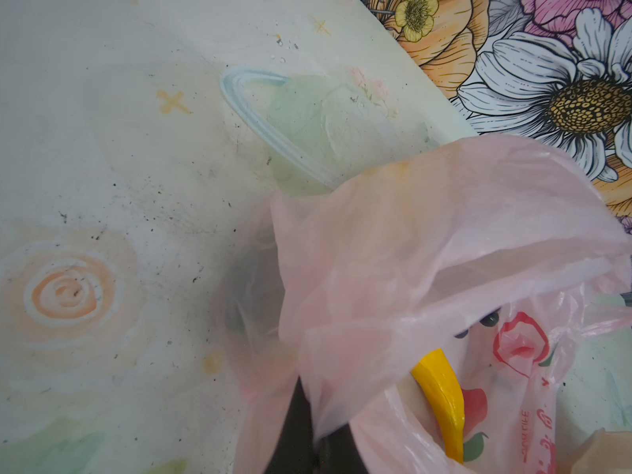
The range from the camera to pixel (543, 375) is 25.0 cm.
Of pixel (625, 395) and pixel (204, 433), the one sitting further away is pixel (625, 395).
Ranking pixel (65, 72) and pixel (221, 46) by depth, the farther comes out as pixel (221, 46).
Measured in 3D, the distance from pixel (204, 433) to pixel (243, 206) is 13.5 cm.
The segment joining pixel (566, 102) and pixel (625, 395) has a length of 49.8 cm.
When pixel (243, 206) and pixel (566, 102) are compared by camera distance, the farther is pixel (566, 102).
